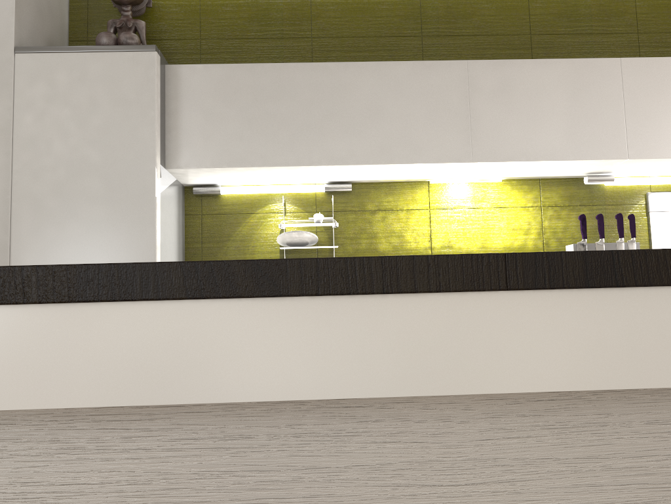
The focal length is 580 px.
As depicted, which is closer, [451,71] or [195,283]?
[195,283]

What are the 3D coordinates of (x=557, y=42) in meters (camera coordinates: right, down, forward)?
(1.06, -0.99, 2.77)

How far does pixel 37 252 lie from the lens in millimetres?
2142

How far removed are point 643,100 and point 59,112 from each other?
7.63 feet

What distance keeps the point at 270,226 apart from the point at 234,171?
35cm

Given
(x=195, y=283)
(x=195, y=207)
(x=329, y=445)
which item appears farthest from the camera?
(x=195, y=207)

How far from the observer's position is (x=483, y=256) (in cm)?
82

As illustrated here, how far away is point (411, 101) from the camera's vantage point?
2377 millimetres

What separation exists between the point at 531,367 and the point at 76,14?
2724 mm

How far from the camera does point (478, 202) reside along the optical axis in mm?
2684

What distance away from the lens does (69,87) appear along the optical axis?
2.20 m

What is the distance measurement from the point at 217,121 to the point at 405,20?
1073 millimetres

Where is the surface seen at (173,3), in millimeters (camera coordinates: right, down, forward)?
(-762, -1166, 2731)

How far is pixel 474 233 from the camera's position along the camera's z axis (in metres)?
2.67

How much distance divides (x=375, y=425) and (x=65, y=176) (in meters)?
1.70

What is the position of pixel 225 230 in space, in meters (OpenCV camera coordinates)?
(-0.50, -0.10, 2.64)

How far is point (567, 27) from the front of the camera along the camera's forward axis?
278 centimetres

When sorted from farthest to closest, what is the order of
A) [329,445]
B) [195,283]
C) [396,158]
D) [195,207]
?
[195,207] → [396,158] → [329,445] → [195,283]

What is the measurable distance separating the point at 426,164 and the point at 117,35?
5.15 ft

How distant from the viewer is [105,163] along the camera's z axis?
7.16 ft

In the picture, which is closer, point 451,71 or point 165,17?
point 451,71

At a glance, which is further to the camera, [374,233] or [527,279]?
[374,233]

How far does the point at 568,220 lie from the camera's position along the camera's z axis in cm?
269
